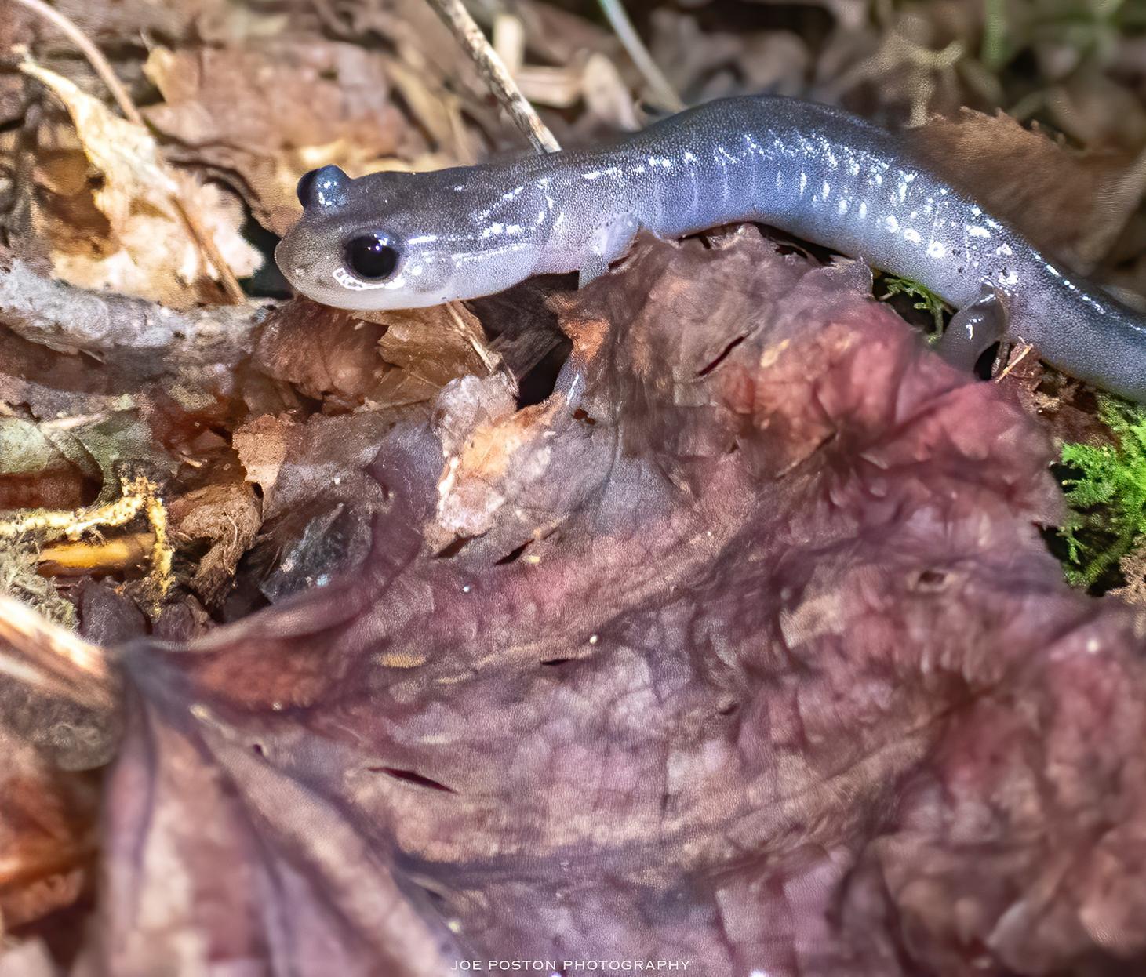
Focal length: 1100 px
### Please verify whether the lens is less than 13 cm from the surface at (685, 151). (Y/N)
Y

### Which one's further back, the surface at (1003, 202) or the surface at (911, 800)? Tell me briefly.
The surface at (1003, 202), I'd say.

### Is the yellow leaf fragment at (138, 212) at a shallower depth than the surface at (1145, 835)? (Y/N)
N

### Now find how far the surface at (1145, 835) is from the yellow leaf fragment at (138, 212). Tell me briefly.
About 5.4 cm apart.

